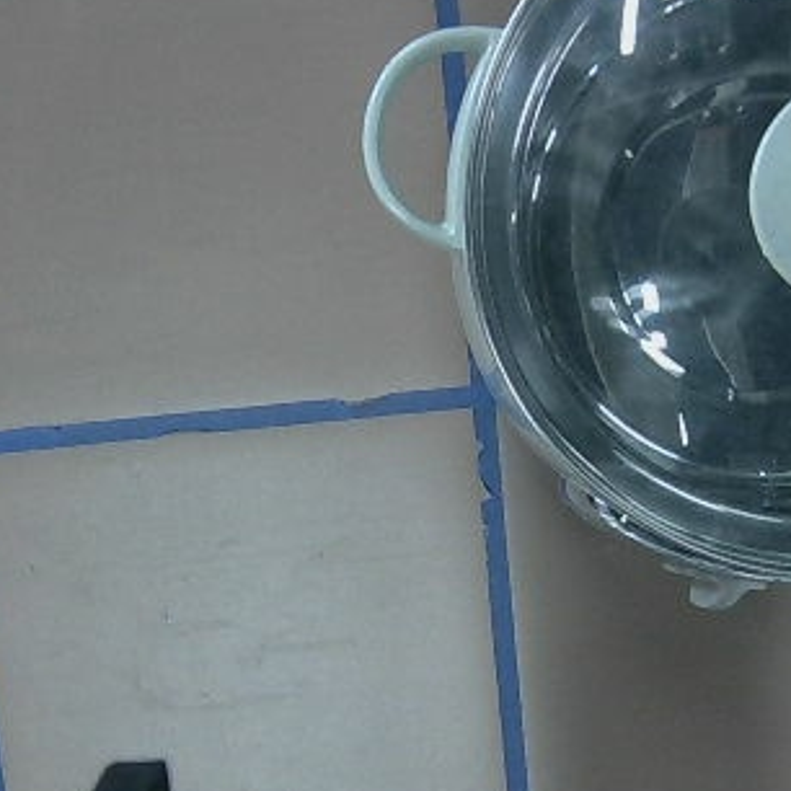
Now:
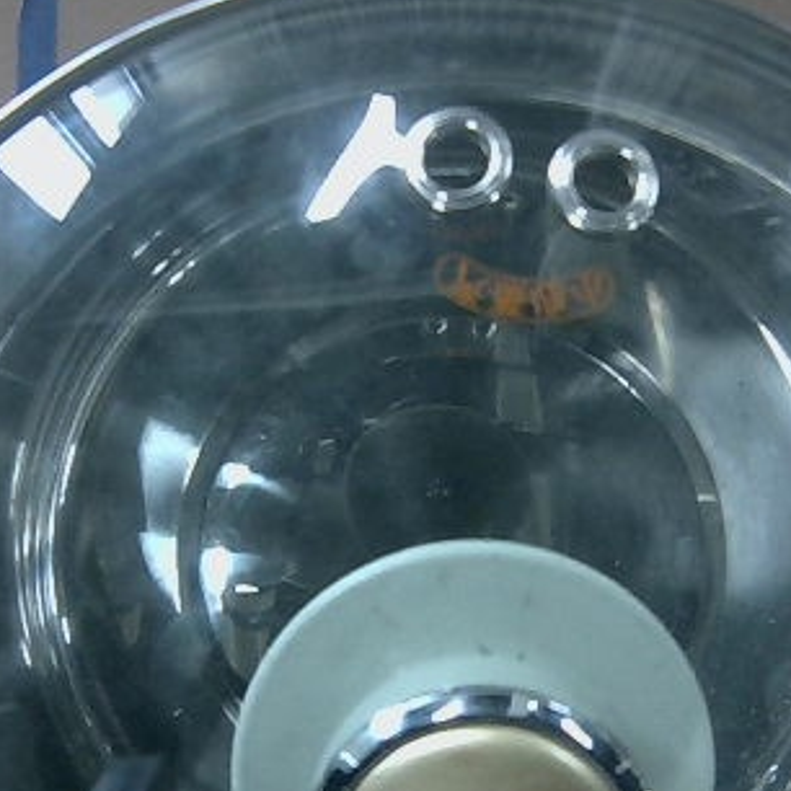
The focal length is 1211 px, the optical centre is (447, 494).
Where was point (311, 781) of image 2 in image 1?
out of view
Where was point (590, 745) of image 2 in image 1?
out of view
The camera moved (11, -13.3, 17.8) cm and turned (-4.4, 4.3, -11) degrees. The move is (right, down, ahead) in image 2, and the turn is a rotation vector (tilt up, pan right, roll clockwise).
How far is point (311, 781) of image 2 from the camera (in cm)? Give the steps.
Match in image 1: out of view, so can't triangulate
Depth ≈ 15.7 cm
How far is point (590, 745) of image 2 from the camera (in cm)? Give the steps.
Match in image 1: out of view, so can't triangulate
Depth ≈ 14.7 cm
